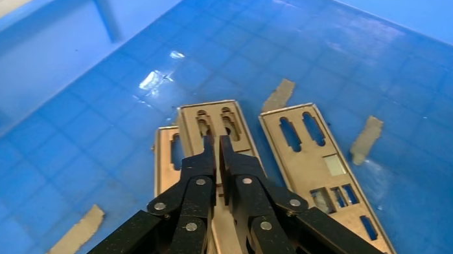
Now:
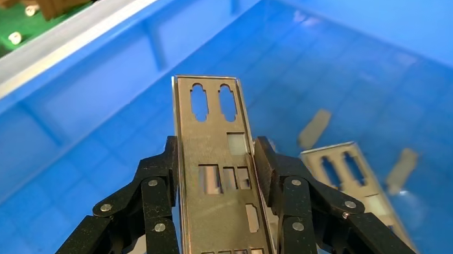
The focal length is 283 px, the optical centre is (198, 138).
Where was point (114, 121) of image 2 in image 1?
[62, 99]
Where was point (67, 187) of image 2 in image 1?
[6, 171]
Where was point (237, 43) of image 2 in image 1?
[199, 13]
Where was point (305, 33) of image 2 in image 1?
[271, 2]
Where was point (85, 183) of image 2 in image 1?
[27, 166]
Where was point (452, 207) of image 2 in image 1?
[416, 176]
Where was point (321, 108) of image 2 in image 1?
[285, 79]
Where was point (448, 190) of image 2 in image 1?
[413, 159]
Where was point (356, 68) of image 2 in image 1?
[322, 37]
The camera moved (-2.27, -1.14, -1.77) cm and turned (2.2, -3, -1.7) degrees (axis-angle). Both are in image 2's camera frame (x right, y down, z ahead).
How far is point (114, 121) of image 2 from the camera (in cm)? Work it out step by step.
Same point in image 1: (62, 99)
Lens distortion: small
Without the rotation = (62, 99) rotated by (-2.2, 3, 1.7) degrees = (81, 107)
Disparity in x = 81 - 114 = -33 px
Pixels from centre = 81 - 198 = -117 px
Depth = (focal length * move right - pixels from centre * move ahead) / disparity = (283 * (-2.27) - (-117) * (-1.77)) / (-33) = (-642.41 - 207.09) / (-33) = -849.5 / (-33) = 25.7 cm
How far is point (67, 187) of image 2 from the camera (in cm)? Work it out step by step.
Same point in image 1: (6, 171)
Lens distortion: small
Without the rotation = (6, 171) rotated by (-2.2, 3, 1.7) degrees = (25, 175)
Disparity in x = 25 - 67 = -42 px
Pixels from centre = 25 - 198 = -173 px
Depth = (focal length * move right - pixels from centre * move ahead) / disparity = (283 * (-2.27) - (-173) * (-1.77)) / (-42) = (-642.41 - 306.21) / (-42) = -948.62 / (-42) = 22.6 cm
